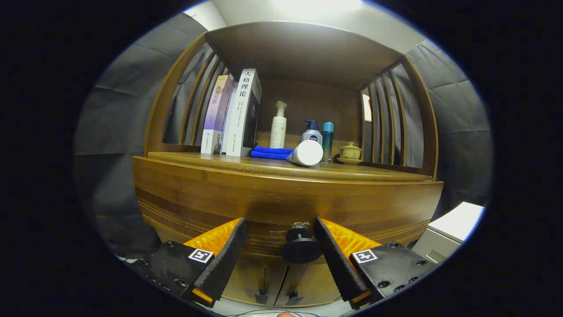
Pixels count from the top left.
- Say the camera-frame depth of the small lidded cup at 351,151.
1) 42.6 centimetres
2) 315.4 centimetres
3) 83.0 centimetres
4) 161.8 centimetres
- 1
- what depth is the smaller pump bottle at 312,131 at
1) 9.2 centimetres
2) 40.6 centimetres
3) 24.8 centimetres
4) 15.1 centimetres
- 2
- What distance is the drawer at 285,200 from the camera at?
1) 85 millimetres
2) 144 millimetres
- 2
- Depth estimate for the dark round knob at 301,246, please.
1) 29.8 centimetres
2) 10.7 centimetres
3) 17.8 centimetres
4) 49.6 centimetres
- 2
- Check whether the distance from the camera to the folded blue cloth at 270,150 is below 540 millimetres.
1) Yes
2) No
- 1
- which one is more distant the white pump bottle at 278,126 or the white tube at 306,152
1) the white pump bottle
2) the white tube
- 1
